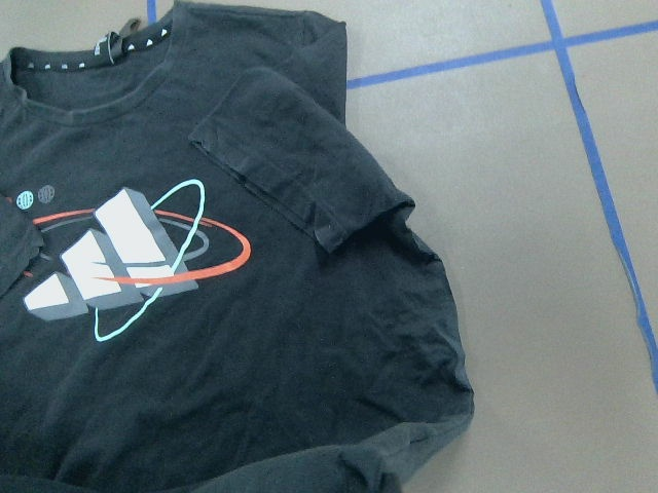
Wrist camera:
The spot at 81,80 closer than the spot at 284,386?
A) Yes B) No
B) No

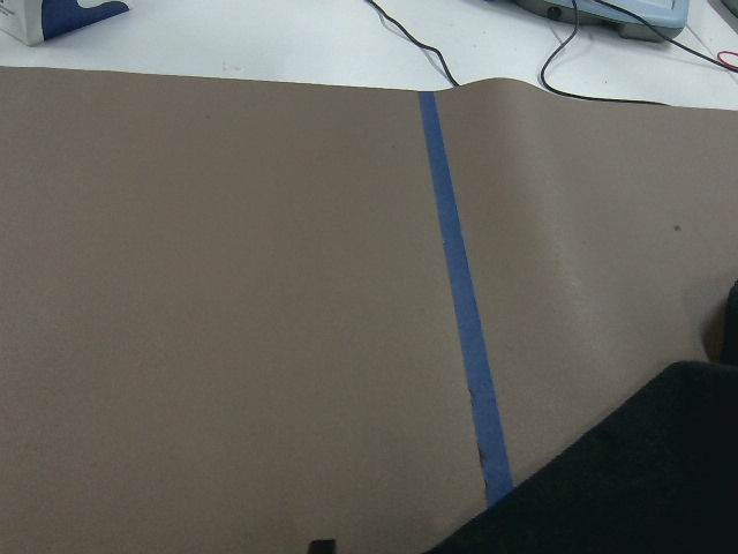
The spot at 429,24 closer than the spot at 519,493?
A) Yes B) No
B) No

